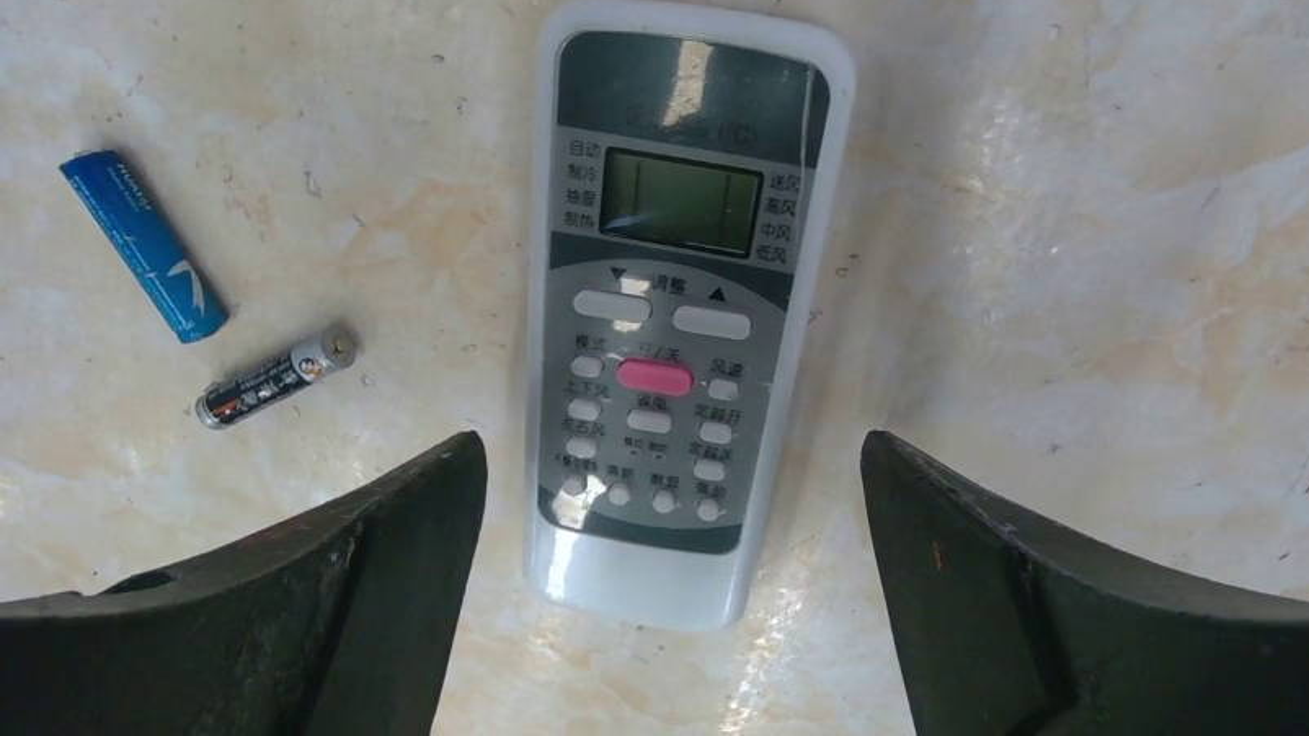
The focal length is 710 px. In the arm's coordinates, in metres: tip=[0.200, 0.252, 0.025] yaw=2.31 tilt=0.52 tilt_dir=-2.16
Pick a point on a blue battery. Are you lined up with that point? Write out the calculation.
Blue battery: pixel (103, 180)
Going straight down, the gripper lands at: (673, 446)
Error right in the image: about -0.121 m
Error up in the image: about 0.052 m
Image right, in the arm's axes = (cos(yaw), sin(yaw)) = (cos(2.31), sin(2.31)) = (-0.674, 0.739)
Image up, in the arm's axes = (-sin(yaw), cos(yaw)) = (-0.739, -0.674)
Move = error right * image right + error up * image up = -0.121 * (-0.674, 0.739) + 0.052 * (-0.739, -0.674) = (0.043, -0.124) m
New position = tip + move = (0.200, 0.252) + (0.043, -0.124) = (0.243, 0.128) m
Distance to move = sqrt(0.043^2 + (-0.124)^2) = 0.131 m
Lined up (within 0.02 m)? 0.131 >= 0.02, so no
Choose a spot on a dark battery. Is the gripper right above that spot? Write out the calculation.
Dark battery: pixel (319, 356)
Going straight down, the gripper lands at: (673, 446)
Error right in the image: about -0.081 m
Error up in the image: about 0.014 m
Image right, in the arm's axes = (cos(yaw), sin(yaw)) = (cos(2.31), sin(2.31)) = (-0.674, 0.739)
Image up, in the arm's axes = (-sin(yaw), cos(yaw)) = (-0.739, -0.674)
Move = error right * image right + error up * image up = -0.081 * (-0.674, 0.739) + 0.014 * (-0.739, -0.674) = (0.044, -0.069) m
New position = tip + move = (0.200, 0.252) + (0.044, -0.069) = (0.244, 0.183) m
Distance to move = sqrt(0.044^2 + (-0.069)^2) = 0.082 m
Lined up (within 0.02 m)? 0.082 >= 0.02, so no
